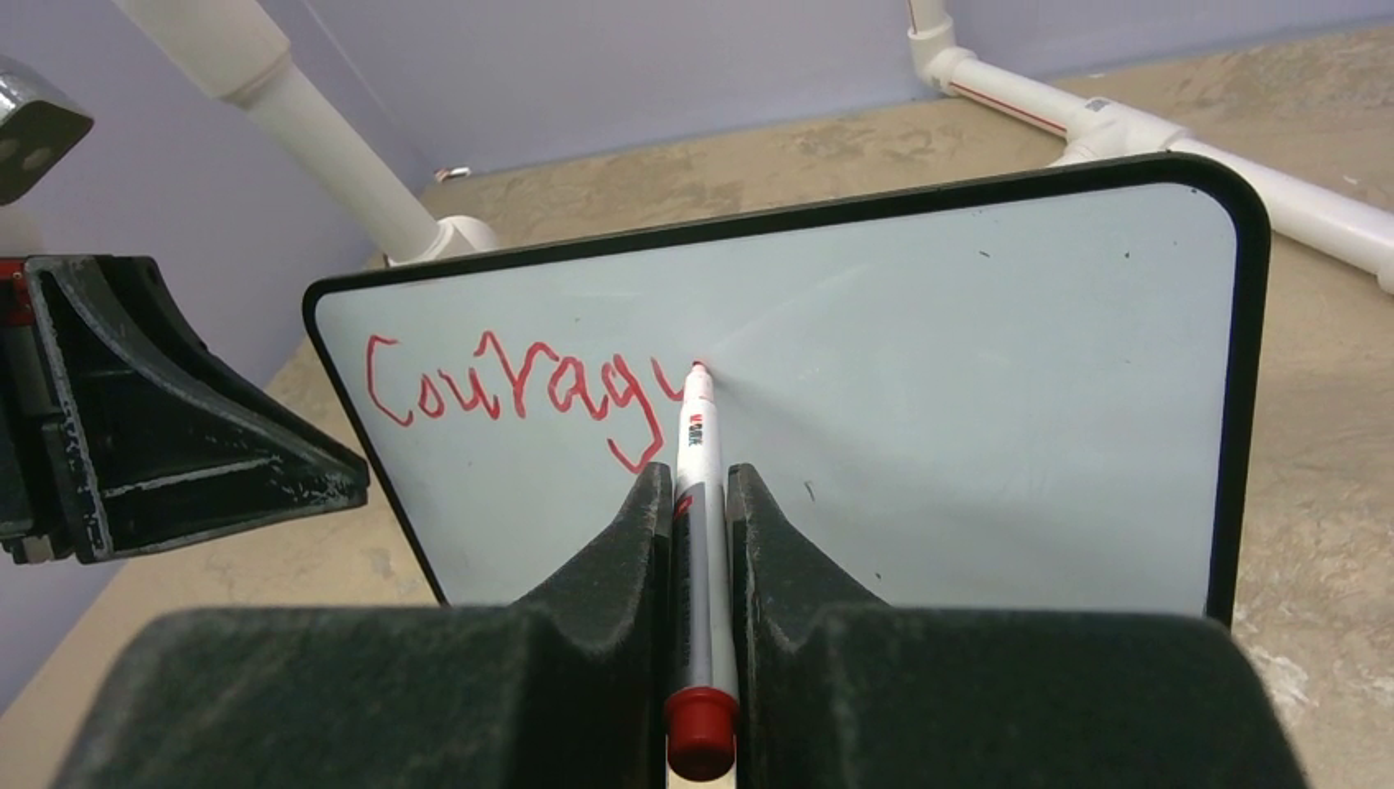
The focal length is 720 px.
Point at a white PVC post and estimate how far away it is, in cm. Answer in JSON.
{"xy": [219, 40], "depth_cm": 22.5}
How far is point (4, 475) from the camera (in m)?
0.21
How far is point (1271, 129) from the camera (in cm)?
41.3
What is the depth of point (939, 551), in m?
0.21
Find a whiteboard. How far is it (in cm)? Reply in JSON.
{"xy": [970, 344], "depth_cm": 17.8}
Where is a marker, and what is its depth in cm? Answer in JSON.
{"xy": [704, 707], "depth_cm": 8.1}
